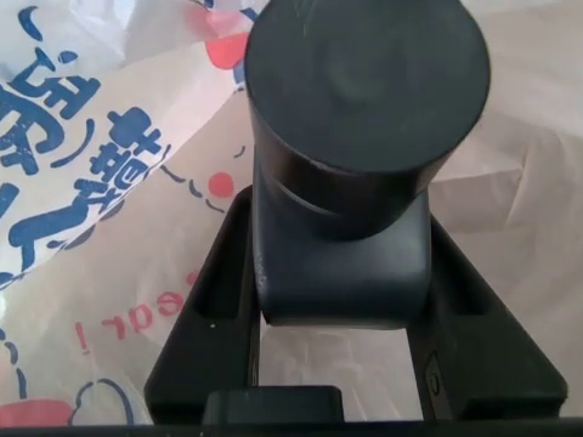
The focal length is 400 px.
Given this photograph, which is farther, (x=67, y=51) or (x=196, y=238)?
(x=196, y=238)

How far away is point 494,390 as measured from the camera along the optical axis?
6.6 cm

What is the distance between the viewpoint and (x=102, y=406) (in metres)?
0.16

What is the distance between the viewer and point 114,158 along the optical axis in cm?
12.8

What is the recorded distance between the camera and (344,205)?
64 millimetres

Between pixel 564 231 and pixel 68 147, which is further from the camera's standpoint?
pixel 564 231

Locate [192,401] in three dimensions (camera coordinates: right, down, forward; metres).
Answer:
(-0.016, 0.031, 0.067)

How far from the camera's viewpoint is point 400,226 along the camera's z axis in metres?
0.08

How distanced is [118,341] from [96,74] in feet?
0.36

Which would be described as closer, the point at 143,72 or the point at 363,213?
the point at 363,213

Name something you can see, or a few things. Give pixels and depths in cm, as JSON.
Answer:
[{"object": "bag", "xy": [46, 145], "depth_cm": 11.4}]

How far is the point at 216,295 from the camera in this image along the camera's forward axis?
8.8cm

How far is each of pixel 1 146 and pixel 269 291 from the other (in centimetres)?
8.5

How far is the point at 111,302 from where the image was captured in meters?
0.17

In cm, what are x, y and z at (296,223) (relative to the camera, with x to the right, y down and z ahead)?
(0.1, 0.1, 8.1)

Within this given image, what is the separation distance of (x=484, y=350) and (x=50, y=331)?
0.544ft

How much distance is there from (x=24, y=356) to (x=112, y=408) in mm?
42

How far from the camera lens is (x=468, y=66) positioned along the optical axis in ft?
0.19
